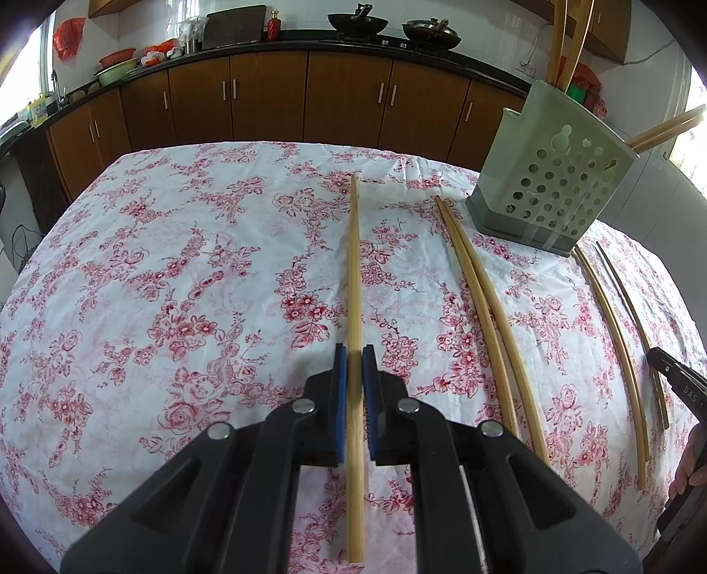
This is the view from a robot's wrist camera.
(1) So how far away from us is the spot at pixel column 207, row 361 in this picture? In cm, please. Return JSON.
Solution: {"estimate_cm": 11.7}
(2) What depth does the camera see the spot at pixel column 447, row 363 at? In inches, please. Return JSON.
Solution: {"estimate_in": 5.3}
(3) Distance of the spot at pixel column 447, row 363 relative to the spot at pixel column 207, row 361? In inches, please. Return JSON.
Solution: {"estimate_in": 4.9}
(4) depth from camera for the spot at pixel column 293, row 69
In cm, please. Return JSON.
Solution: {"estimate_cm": 91.1}
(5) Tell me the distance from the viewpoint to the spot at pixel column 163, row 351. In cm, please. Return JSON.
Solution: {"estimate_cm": 11.5}
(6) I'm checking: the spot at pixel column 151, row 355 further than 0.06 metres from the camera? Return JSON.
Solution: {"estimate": true}
